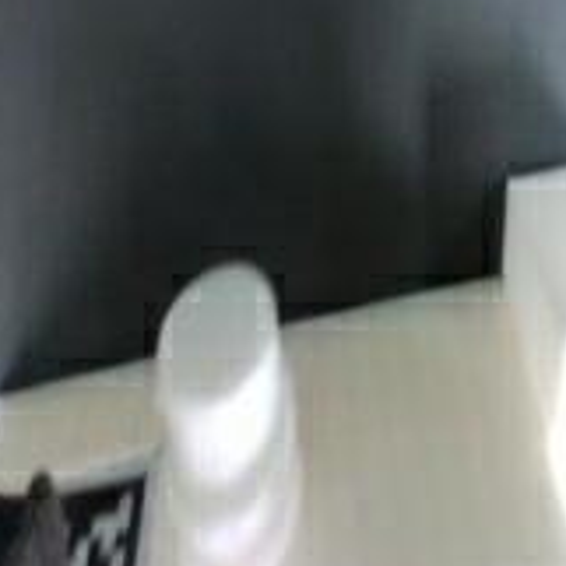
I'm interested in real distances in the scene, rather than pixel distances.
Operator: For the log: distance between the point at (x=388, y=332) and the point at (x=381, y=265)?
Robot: 0.9 cm.
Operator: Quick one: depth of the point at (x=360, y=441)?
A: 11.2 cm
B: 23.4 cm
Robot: A
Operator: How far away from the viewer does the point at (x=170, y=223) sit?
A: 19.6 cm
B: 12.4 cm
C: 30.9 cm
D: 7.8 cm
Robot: B
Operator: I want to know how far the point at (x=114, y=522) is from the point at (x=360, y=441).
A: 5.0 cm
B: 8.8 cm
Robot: A
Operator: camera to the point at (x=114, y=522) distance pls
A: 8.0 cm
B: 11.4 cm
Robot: B
